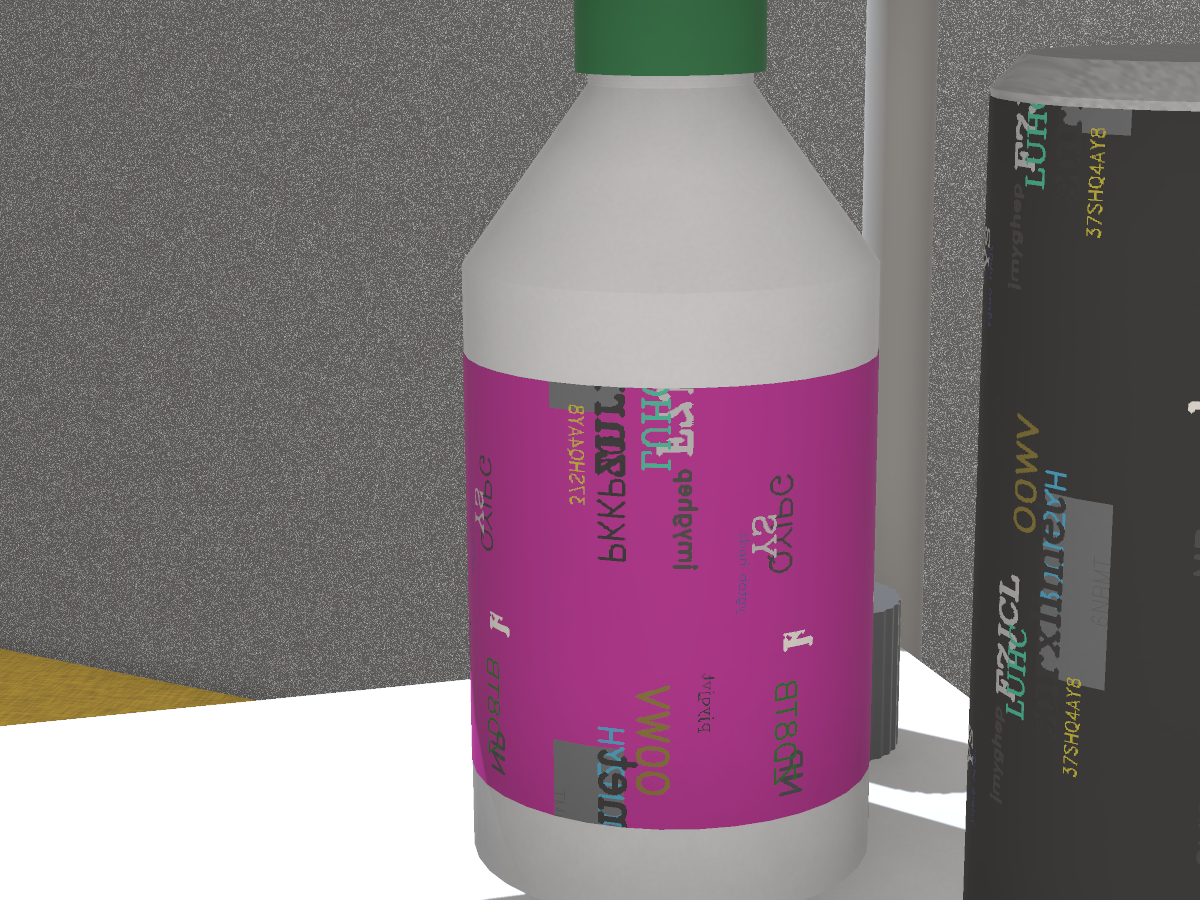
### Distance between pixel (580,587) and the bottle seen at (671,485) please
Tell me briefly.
2.2 cm

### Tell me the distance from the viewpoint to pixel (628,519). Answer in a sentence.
I'd say 32.0 cm.

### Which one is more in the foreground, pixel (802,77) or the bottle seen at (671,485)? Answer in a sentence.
The bottle seen at (671,485) is in front.

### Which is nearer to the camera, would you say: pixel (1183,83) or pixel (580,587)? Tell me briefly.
Should be pixel (1183,83).

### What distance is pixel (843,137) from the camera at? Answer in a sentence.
I'd estimate 278.0 cm.

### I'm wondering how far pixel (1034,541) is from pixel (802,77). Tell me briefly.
Around 259.3 cm, point to point.

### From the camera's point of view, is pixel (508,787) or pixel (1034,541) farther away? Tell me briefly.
Pixel (508,787), I'd say.

